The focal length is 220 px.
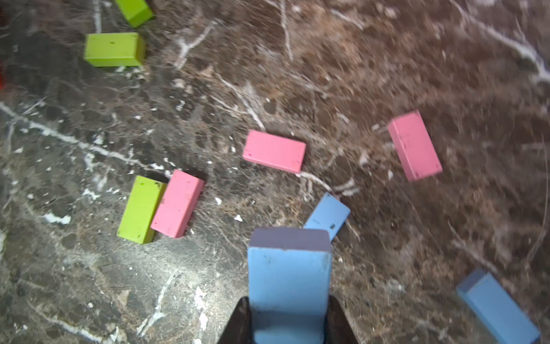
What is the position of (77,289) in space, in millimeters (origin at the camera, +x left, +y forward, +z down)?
(206, 238, 115)

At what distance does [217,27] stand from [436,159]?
276mm

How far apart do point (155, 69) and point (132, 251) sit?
193mm

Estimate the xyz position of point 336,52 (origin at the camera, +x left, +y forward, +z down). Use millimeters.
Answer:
(-71, 253, -126)

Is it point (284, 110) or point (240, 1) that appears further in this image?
point (240, 1)

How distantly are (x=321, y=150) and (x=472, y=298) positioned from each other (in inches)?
7.26

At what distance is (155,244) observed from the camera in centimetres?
23.8

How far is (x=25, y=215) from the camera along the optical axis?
0.257 m

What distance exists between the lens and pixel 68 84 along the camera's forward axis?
27.9cm

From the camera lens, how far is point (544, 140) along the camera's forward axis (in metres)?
0.216

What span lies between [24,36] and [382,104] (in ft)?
1.447

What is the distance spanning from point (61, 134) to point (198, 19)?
0.662 ft

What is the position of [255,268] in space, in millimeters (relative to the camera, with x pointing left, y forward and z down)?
(7, 79, 32)

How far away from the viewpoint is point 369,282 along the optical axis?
210mm

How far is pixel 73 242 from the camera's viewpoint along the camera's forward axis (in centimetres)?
24.7

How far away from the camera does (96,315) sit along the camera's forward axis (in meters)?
0.231

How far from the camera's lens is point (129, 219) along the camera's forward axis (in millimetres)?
229

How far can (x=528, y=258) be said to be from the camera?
0.201 m

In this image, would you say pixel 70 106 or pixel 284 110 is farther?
pixel 70 106

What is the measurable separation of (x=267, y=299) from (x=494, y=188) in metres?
0.261
